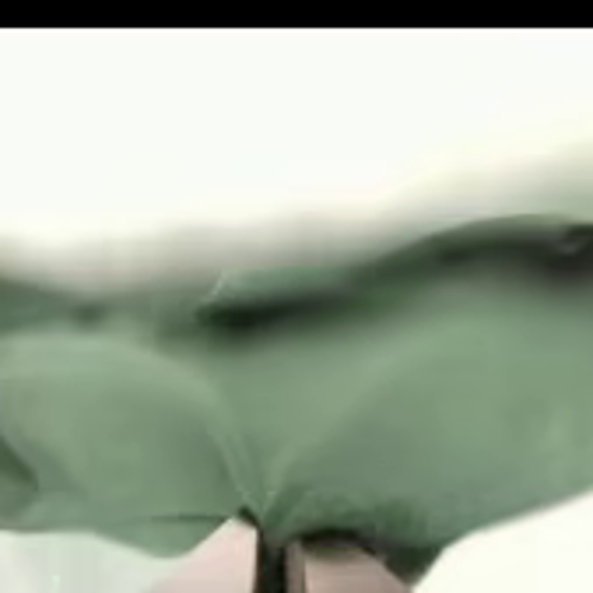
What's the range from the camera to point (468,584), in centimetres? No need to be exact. about 42 cm
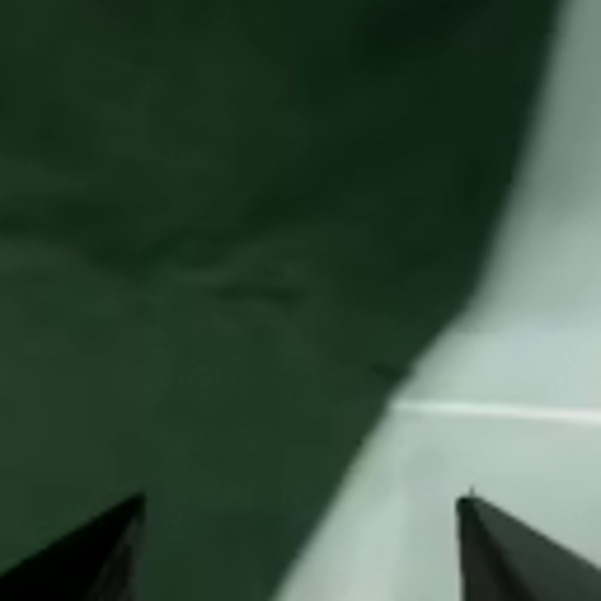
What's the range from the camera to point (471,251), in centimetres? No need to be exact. about 19 cm
